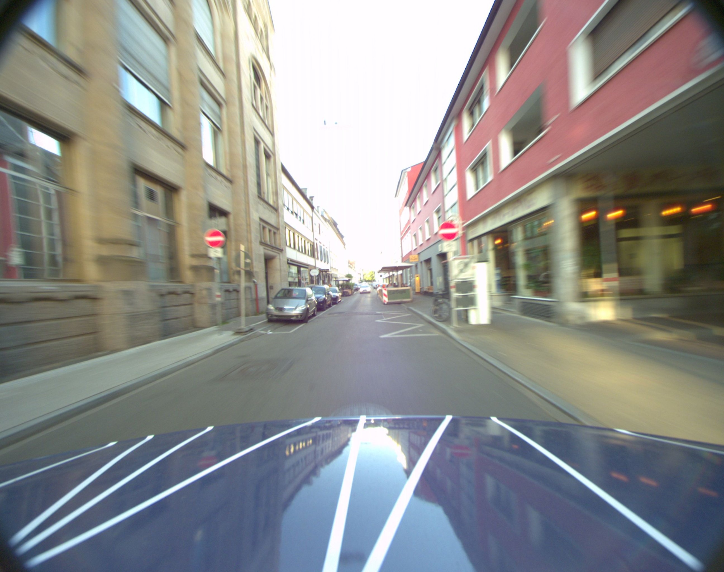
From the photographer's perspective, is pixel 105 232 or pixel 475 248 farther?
pixel 475 248

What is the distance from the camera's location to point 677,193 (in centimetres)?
621

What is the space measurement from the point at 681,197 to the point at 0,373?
48.9 ft

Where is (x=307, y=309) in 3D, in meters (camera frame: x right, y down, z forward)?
(-2.49, 0.92, 11.39)

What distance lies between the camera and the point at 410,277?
3019 centimetres

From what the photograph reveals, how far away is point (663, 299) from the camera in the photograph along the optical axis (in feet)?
21.4

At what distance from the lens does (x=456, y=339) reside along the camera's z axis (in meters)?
6.81

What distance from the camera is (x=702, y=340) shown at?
4913mm

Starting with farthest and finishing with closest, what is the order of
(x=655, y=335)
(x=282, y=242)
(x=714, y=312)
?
(x=282, y=242) > (x=714, y=312) > (x=655, y=335)

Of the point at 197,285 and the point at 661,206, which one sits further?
the point at 197,285

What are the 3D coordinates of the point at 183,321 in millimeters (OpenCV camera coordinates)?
(-6552, 1185, 9256)

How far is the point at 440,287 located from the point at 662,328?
12.8 m

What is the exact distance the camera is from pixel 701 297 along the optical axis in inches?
251

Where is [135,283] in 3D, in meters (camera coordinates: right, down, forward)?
(-6.14, -0.15, 6.84)

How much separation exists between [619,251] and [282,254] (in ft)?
62.3

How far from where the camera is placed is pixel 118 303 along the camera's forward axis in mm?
6377

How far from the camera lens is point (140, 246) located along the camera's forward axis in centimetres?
810

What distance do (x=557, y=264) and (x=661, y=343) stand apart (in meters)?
2.45

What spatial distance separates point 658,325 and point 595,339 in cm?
187

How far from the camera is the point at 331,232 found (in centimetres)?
4698

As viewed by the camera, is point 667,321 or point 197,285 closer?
point 667,321

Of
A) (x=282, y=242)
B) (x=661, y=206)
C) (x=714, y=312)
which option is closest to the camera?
(x=714, y=312)

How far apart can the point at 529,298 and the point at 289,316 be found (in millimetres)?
8797
